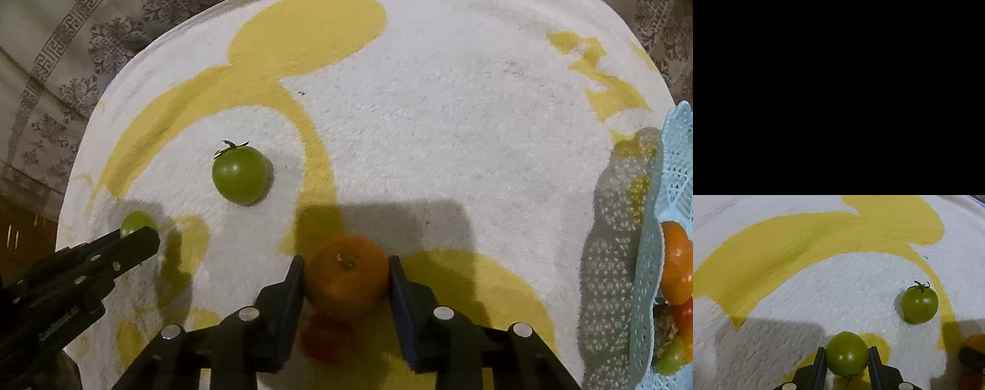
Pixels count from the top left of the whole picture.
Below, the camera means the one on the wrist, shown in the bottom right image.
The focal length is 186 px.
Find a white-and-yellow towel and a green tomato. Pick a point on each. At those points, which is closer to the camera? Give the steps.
White-and-yellow towel: at (819, 293), depth ≈ 16.1 cm
Green tomato: at (847, 357), depth ≈ 10.9 cm
Compare the depths: 10.9 < 16.1
Closer to the camera: green tomato
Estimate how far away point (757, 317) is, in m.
0.142
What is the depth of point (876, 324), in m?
0.164
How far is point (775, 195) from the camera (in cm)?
18.9
